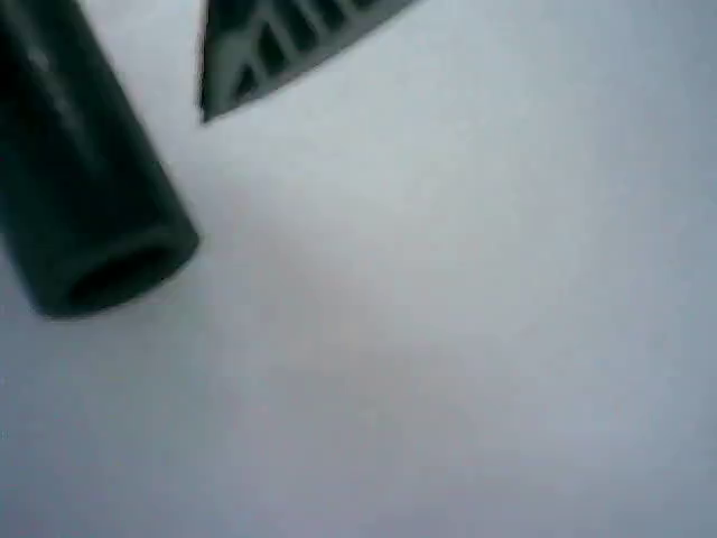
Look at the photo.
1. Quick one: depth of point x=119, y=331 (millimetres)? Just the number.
154
